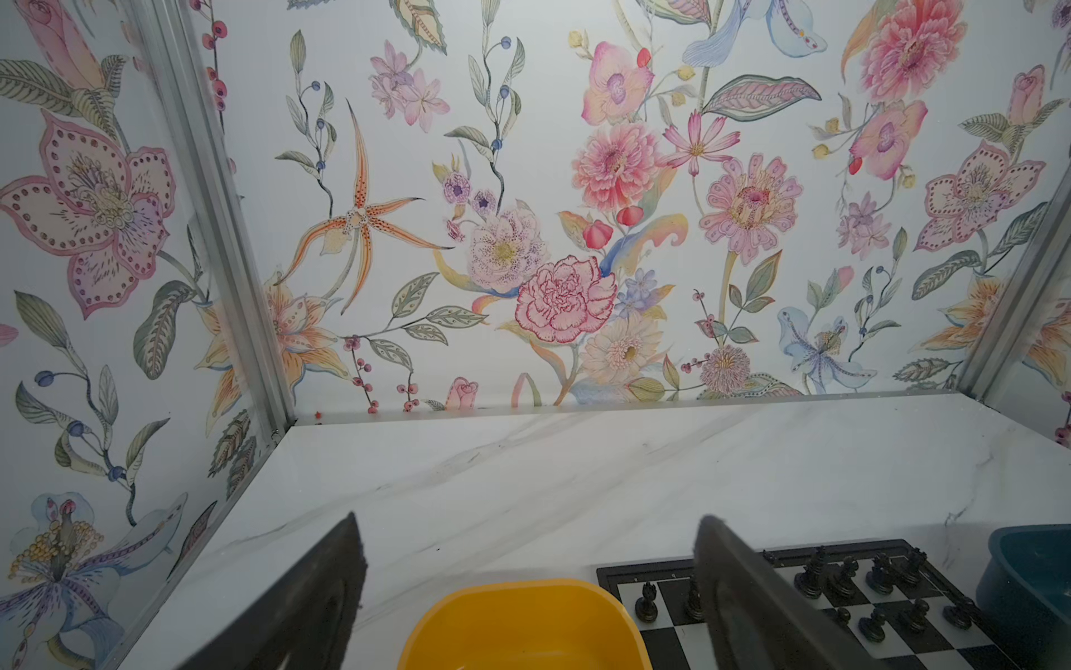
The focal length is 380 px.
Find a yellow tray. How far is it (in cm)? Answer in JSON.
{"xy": [559, 624], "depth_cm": 29.4}
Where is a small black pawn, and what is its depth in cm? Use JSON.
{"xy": [645, 603], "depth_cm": 31.0}
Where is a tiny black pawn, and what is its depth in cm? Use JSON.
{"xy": [879, 580], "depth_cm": 33.0}
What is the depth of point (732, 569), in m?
0.08
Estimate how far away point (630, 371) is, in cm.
63.5
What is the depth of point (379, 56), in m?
0.44
